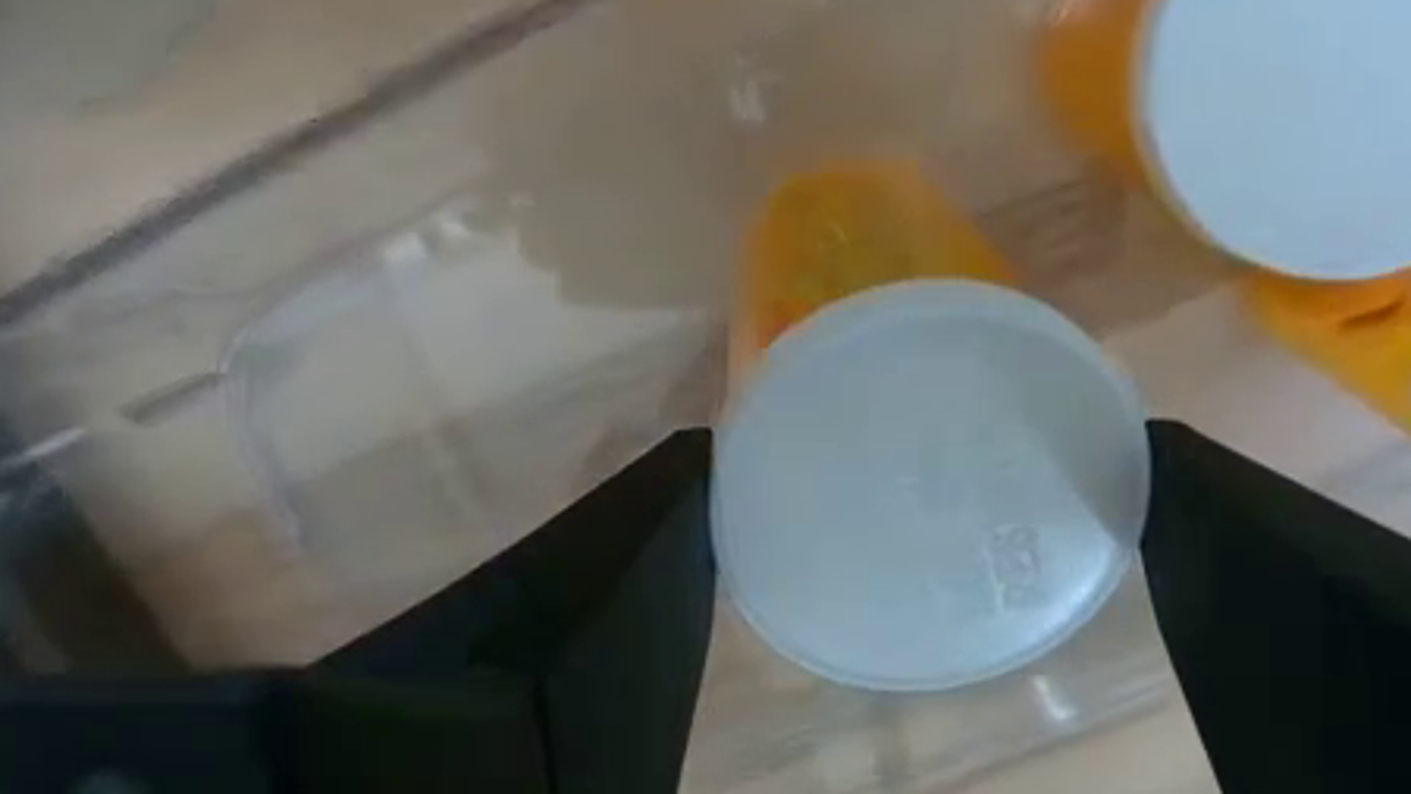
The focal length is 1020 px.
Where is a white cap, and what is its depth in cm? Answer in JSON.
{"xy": [932, 462], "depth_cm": 10.3}
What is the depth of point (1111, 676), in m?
0.207
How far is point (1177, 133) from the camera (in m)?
0.106
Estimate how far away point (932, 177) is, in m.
0.179
